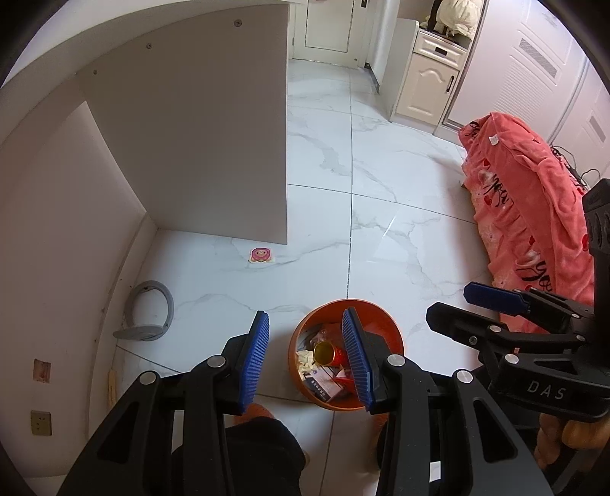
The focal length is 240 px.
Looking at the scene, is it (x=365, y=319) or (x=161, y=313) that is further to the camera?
(x=161, y=313)

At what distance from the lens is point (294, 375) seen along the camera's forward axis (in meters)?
0.405

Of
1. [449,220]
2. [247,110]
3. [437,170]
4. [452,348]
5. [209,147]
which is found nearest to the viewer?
[247,110]

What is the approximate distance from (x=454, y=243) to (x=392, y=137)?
75.6 centimetres

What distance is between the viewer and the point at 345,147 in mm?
1099

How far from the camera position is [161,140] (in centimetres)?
43.8

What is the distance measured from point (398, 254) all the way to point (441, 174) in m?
0.670

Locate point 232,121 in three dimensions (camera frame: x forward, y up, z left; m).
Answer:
(0.400, 0.286, 0.145)

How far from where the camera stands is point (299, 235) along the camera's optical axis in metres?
0.826

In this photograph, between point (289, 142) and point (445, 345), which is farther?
point (289, 142)

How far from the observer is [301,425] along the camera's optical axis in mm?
542

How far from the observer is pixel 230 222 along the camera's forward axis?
2.380 feet

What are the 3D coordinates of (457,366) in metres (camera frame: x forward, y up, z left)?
(0.622, -0.355, -0.528)

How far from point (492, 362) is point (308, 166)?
41.38 inches

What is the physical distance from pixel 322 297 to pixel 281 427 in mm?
404

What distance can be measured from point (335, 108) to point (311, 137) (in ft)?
1.531

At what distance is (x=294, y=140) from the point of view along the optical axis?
110.8 cm

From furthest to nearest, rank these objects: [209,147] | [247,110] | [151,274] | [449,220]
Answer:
1. [449,220]
2. [151,274]
3. [209,147]
4. [247,110]

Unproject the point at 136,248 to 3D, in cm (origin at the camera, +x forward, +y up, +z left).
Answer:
(69.6, 5.0, 60.8)

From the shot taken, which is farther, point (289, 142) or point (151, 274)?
point (289, 142)

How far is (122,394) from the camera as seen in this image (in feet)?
1.678

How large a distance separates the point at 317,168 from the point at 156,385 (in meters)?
1.055

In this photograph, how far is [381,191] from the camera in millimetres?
958
